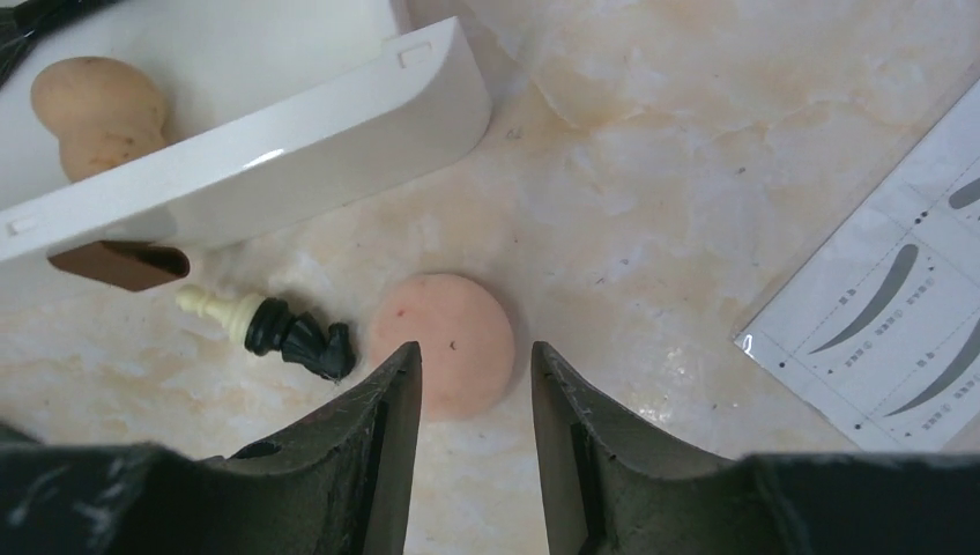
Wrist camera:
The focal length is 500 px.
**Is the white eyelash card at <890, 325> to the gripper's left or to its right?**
Right

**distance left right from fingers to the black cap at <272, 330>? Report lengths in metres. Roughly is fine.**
Left: 0.08 metres

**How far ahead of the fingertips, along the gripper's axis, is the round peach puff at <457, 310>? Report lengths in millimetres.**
41 millimetres

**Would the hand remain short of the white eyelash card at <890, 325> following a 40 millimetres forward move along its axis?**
Nope

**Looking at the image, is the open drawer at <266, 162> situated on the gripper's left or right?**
Left

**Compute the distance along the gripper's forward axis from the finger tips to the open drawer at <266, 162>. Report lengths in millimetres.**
28 millimetres

